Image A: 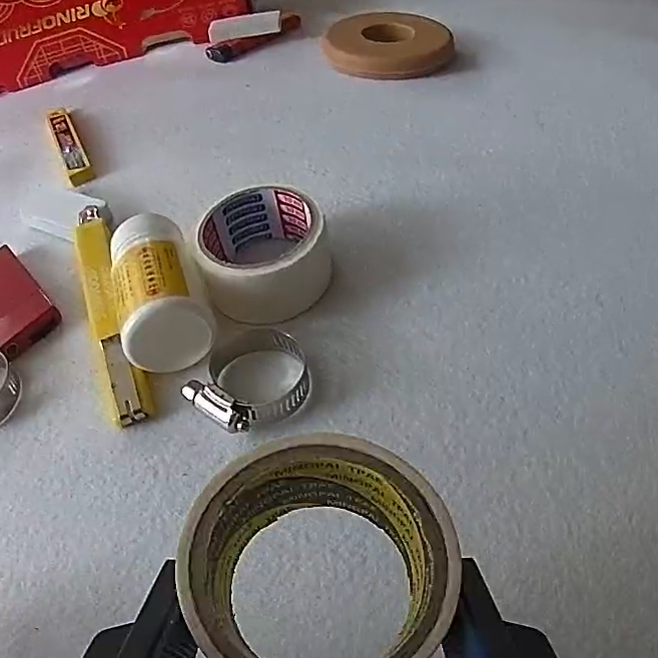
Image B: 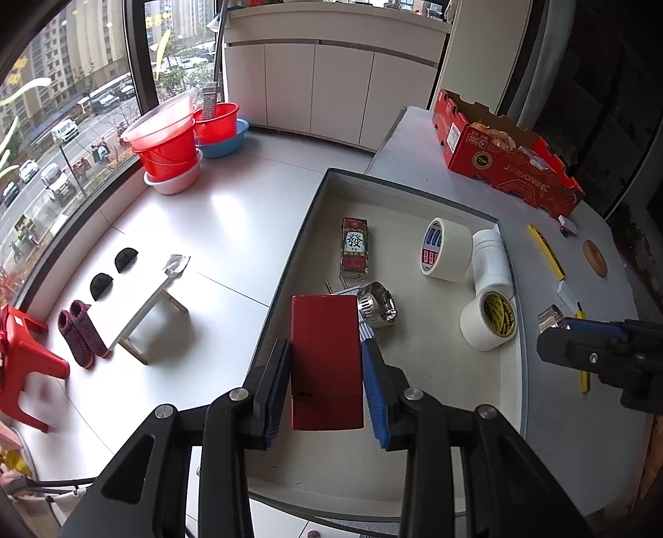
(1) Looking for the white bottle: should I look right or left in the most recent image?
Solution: Right.
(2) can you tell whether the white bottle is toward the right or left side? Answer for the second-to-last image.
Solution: Left.
